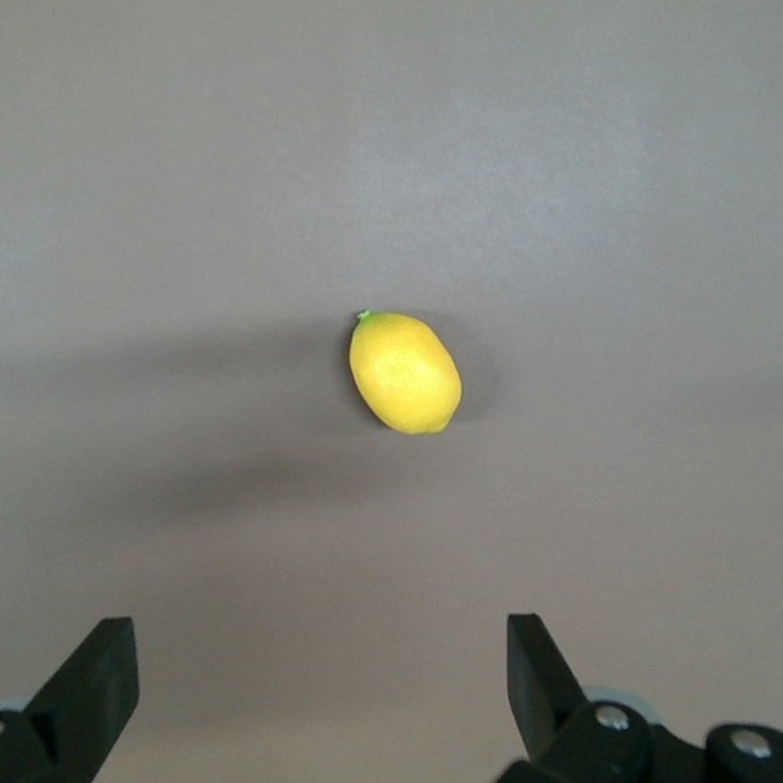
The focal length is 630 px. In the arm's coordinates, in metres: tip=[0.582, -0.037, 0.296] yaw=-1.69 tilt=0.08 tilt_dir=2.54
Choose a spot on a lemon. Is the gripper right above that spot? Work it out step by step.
Lemon: pixel (410, 384)
Where the gripper would land: (360, 401)
Gap right in the image ≈ 0.033 m
Gap up in the image ≈ 0.022 m
Image right, in the arm's axes = (cos(yaw), sin(yaw)) = (cos(-1.69), sin(-1.69)) = (-0.119, -0.993)
Image up, in the arm's axes = (-sin(yaw), cos(yaw)) = (0.993, -0.119)
Move = gap right × image right + gap up × image up = 0.033 × (-0.119, -0.993) + 0.022 × (0.993, -0.119) = (0.018, -0.035) m
Goal = tip + move = (0.582, -0.037) + (0.018, -0.035) = (0.600, -0.072) m
Length of the move = √(0.018² + (-0.035)²) = 0.039 m
Lined up (within 0.02 m)? 0.039 ≥ 0.02, so no
